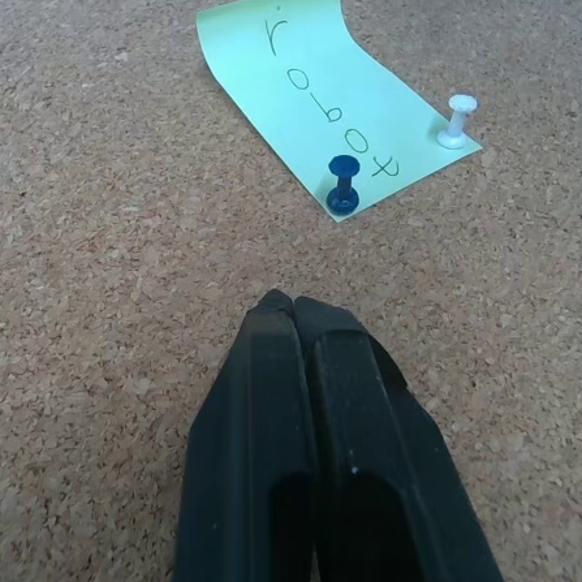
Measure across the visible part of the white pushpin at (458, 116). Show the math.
Actual size ~ 1.4 cm
Edge pixels: (449, 147), (465, 95)
Size in the image = sqrt((465 - 449)**2 + (147 - 95)**2) = 54 px
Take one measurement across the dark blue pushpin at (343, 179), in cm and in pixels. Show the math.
Actual size ~ 1.4 cm
Edge pixels: (342, 214), (344, 155)
Size in the image = sqrt((344 - 342)**2 + (214 - 155)**2) = 59 px
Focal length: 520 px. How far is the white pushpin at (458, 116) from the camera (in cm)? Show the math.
Depth = focal length * actual size / size in the image = 520 * 1.4 / 54 = 13.5 cm
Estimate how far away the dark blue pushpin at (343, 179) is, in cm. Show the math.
Depth = focal length * actual size / size in the image = 520 * 1.4 / 59 = 12.3 cm
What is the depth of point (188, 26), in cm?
16.9
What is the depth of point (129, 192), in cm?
12.7
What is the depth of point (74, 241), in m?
0.119
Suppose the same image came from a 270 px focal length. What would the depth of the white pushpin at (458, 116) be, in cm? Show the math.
Depth = focal length * actual size / size in the image = 270 * 1.4 / 54 = 7.0 cm
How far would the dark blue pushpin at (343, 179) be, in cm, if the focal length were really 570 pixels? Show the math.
Depth = focal length * actual size / size in the image = 570 * 1.4 / 59 = 13.5 cm
